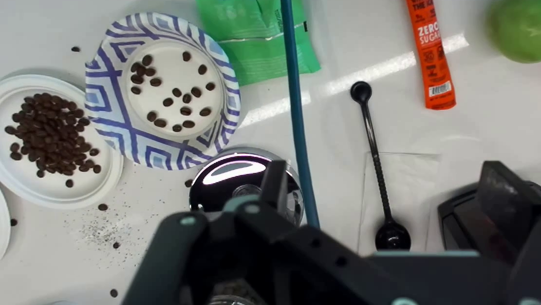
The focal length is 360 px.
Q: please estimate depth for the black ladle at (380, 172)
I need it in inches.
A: I'd estimate 15.4 inches.
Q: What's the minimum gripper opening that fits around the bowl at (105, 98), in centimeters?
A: About 14.1 centimeters across.
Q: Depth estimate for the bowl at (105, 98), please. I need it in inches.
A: That's 13.6 inches.
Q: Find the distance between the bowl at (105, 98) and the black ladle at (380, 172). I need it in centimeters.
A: About 28.8 centimeters, straight-line.
